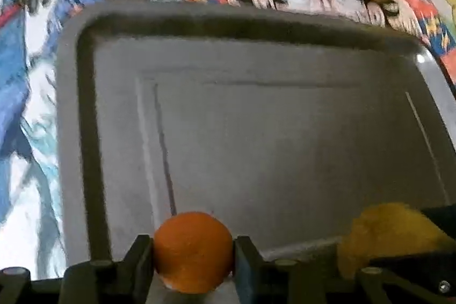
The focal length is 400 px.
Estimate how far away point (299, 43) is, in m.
0.262
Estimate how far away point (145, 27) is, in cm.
22.6
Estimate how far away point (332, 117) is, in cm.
24.6
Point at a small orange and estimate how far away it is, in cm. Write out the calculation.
Pixel: (193, 248)
Edges: (193, 212), (193, 293)
Apparent size = 293 - 212 = 81 px
Real size ≈ 3.1 cm
Distance from the camera = focal length · real size / apparent size = 400 · 3.1 / 81 = 15.3 cm
